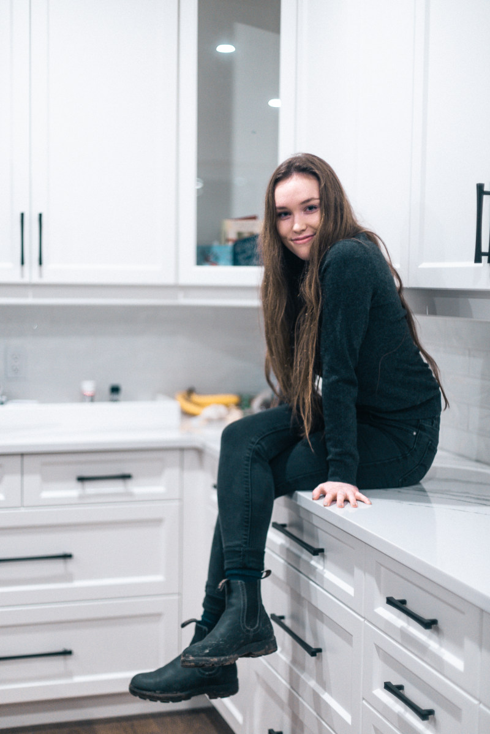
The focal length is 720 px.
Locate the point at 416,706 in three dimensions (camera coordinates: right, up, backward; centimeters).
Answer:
(26, -52, -111)

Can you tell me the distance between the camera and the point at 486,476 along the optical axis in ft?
5.35

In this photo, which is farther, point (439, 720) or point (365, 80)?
point (365, 80)

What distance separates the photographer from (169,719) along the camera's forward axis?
2125mm

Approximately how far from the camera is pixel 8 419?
2182 millimetres

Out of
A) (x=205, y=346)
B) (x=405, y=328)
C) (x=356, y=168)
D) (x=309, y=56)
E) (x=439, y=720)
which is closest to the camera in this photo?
(x=439, y=720)

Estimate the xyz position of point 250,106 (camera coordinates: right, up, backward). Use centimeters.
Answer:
(2, 80, -223)

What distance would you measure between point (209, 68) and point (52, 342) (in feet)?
3.37

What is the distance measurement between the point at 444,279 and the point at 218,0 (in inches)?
50.2

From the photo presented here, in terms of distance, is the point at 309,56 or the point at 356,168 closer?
the point at 356,168

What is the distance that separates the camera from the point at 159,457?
2070 millimetres

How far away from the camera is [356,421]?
1.51m

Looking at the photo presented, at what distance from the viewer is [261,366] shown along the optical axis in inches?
105

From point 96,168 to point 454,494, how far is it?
54.5 inches

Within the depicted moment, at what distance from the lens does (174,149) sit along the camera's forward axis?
7.17ft

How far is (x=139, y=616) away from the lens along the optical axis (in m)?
2.09

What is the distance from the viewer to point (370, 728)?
1.25 metres

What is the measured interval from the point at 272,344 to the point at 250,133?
90 cm

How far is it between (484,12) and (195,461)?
4.37ft

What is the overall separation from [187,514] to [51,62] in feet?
4.47

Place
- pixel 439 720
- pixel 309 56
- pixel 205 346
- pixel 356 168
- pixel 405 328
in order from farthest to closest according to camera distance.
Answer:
pixel 205 346
pixel 309 56
pixel 356 168
pixel 405 328
pixel 439 720

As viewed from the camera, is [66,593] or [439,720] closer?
[439,720]

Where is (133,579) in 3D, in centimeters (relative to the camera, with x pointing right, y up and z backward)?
(-32, -61, -207)
